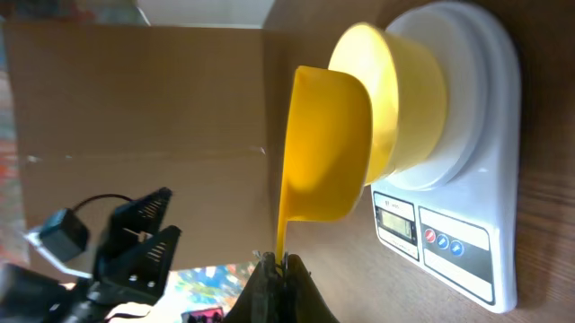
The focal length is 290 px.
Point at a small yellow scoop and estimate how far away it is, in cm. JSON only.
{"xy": [328, 134], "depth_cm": 9.8}
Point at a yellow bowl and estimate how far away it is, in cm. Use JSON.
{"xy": [392, 64], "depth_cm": 17.0}
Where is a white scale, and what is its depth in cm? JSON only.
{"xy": [446, 202], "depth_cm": 22.1}
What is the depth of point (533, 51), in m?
0.176
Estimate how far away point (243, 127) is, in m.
1.009
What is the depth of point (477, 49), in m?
0.177
